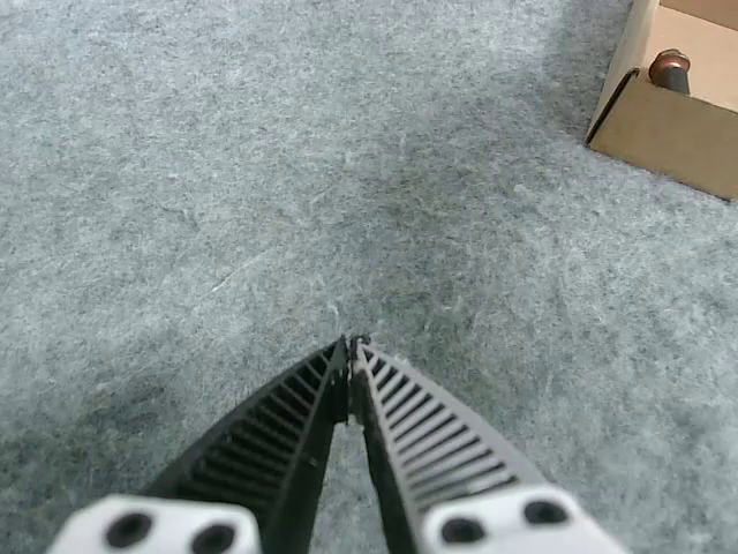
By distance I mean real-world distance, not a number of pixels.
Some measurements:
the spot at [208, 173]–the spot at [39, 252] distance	8.2 centimetres
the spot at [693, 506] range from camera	19.6 centimetres
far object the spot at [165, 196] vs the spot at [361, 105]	the spot at [361, 105]
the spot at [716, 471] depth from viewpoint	20.2 centimetres
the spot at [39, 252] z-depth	23.1 centimetres
